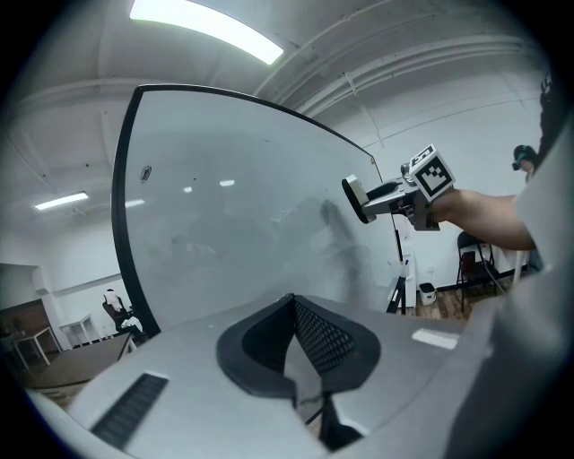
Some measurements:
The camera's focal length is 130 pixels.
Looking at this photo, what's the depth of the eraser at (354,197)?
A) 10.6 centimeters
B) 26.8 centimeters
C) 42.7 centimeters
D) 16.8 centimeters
B

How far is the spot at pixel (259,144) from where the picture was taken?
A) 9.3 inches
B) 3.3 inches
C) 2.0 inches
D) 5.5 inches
A

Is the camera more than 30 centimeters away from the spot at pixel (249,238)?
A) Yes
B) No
B

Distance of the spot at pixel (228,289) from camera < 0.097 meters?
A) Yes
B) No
B

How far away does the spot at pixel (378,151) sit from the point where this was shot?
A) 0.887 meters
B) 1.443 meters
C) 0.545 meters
B

